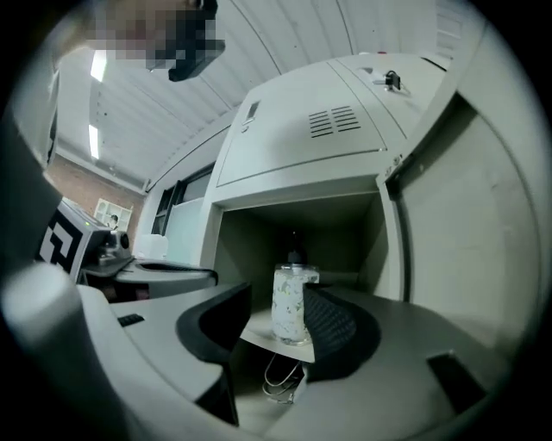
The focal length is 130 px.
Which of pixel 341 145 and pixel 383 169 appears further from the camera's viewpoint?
pixel 341 145

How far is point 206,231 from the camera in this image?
19.9 cm

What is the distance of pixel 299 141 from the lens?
0.527 feet

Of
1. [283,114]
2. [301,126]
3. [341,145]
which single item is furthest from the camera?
[283,114]

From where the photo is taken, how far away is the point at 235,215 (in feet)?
0.97

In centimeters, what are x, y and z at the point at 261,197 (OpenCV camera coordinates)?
(-2.1, -3.0, 17.6)

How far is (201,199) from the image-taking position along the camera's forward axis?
1.63 m

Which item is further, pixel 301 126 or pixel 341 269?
pixel 341 269

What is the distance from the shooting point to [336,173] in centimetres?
12.5

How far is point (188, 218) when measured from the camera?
5.441ft

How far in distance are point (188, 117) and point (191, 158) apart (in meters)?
0.60

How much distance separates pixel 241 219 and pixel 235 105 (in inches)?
65.05

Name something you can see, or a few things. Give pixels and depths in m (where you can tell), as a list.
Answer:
- shelf (254,332): 0.179 m
- open locker (336,228)
- bottle (289,306)

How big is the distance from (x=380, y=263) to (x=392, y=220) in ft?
0.41

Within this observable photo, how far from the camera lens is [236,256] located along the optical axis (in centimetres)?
29.1

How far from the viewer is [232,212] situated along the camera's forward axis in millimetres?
291

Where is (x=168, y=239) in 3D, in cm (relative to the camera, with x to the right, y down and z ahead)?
(-185.8, 35.4, 184.1)

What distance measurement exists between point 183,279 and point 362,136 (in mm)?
245
